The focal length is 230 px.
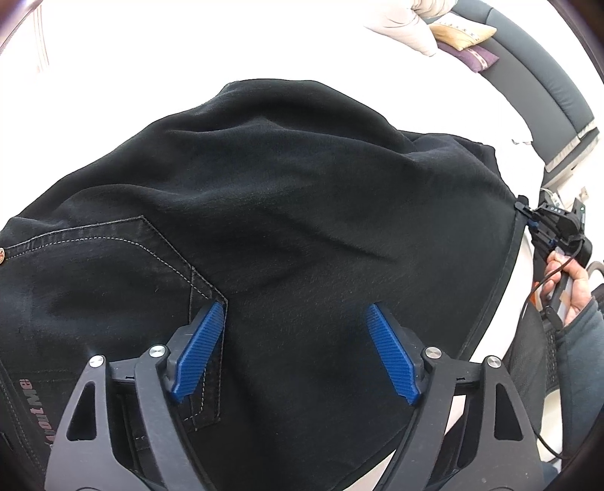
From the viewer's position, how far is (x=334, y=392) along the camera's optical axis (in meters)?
0.116

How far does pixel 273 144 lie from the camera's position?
0.123 meters

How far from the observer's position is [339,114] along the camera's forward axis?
14.4cm

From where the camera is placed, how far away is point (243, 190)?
0.359 ft

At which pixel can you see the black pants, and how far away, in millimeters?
(287, 212), 114 millimeters

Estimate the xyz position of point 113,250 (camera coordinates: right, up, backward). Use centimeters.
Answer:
(-9.2, -0.2, -9.0)

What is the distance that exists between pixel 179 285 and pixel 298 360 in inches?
2.91

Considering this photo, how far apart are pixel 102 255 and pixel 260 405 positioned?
4.59 inches

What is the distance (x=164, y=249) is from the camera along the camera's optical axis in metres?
0.103

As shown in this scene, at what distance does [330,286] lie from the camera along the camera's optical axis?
12.4 centimetres

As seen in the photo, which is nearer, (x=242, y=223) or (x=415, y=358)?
(x=415, y=358)

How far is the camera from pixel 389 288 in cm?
12.8

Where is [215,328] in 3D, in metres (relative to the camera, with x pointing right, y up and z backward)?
(-0.036, -0.036, -0.094)

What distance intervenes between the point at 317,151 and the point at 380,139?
0.212 feet

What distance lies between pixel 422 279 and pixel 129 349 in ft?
0.566

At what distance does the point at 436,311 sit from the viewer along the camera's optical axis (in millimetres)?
132

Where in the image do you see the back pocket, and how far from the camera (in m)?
(125, 261), 0.093 m
